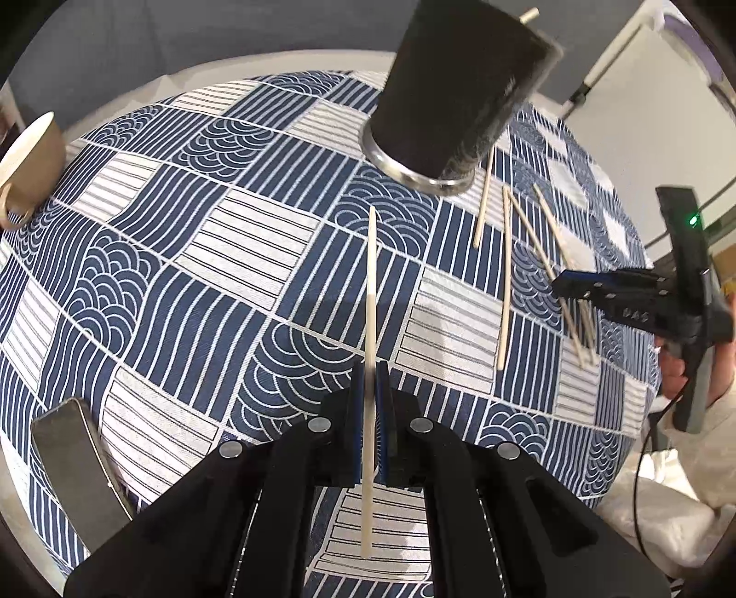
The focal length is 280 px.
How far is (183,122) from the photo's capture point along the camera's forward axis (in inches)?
7.40

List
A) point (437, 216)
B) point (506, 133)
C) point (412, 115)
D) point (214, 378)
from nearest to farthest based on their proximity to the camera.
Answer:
point (214, 378) → point (412, 115) → point (437, 216) → point (506, 133)

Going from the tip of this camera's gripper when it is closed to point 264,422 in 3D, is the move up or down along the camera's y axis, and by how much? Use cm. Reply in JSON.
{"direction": "down", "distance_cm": 3.0}

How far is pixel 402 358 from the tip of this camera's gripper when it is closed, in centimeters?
4.1

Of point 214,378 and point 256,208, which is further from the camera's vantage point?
point 256,208

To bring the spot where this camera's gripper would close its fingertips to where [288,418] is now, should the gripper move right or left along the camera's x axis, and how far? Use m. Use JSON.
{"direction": "left", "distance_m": 0.042}

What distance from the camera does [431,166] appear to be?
0.663 feet

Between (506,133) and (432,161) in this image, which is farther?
(506,133)

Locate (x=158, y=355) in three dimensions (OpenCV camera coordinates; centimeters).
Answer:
(-12.0, 3.2, 12.7)

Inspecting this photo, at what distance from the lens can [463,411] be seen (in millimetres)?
163

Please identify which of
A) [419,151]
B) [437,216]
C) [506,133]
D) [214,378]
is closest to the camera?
[214,378]

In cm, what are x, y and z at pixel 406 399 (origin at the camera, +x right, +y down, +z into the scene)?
(1.3, 3.4, 9.2)

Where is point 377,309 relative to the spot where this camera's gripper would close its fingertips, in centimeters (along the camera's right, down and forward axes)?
(0.7, -2.9, 4.2)

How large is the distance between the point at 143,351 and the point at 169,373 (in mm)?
23

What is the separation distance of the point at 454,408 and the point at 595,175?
0.559 m

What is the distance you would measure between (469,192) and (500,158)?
106mm

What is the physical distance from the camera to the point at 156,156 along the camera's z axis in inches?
6.62

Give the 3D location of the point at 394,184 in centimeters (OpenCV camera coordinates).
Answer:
(2.2, -9.3, 21.4)

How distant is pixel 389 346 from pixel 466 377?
57mm

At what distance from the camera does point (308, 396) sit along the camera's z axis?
144mm

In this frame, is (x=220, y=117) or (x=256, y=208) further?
(x=220, y=117)

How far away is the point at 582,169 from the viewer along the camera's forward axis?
0.375 m

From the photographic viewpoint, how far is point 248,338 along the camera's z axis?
5.75 inches

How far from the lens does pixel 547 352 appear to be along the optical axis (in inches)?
7.82

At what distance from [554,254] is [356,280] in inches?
8.50

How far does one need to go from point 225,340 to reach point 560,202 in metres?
0.391

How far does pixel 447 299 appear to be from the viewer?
0.189 meters
